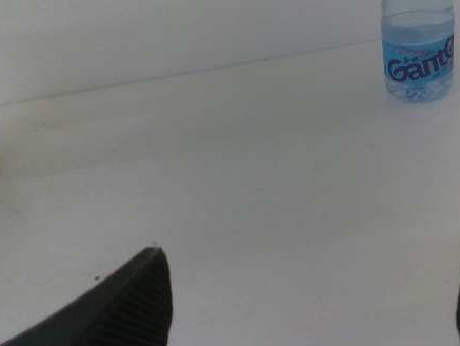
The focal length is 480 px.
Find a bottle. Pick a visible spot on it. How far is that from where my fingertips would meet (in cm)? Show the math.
Where the fingertips would meet: at (316, 282), depth ≈ 11.9 cm
Bottle: at (417, 19), depth ≈ 42.0 cm
Forward = object depth - fingertip depth = 42.0 - 11.9 = 30.1 cm
Right of the fingertips ≈ 10.6 cm
Down from the fingertips ≈ -15.0 cm
Straight-line distance = √(forward² + right² + down²) = √(30.1² + 10.6² + (-15.0)²) = 35.3 cm
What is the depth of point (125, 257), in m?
0.354
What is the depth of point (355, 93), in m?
0.507
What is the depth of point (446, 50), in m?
0.438
